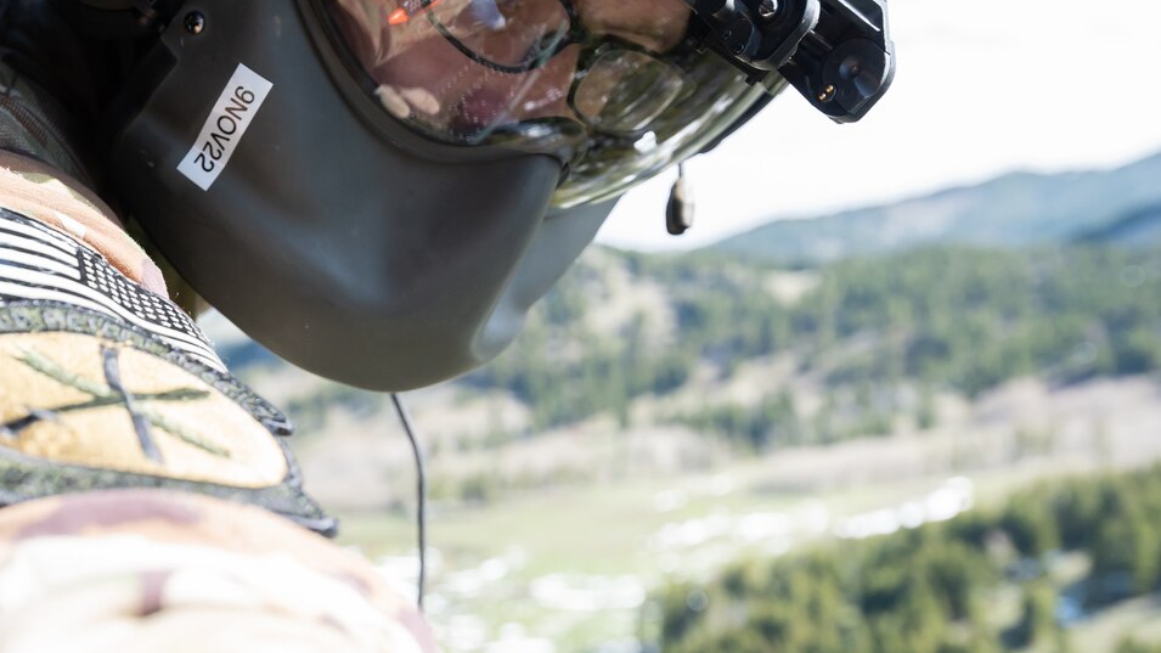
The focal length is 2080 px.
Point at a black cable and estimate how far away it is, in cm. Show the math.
Position in the image: (418, 489)
Edges: (394, 392), (423, 606)
Apparent size = sqrt((423 - 394)^2 + (606 - 392)^2) = 216 px
Physical size: about 8.4 cm
Depth = focal length * physical size / apparent size = 2080 * 8.4 / 216 = 80.9 cm
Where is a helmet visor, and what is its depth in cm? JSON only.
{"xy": [511, 22], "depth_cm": 63.4}
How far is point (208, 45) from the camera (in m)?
0.642
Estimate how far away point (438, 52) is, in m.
0.635
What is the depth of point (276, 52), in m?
0.638
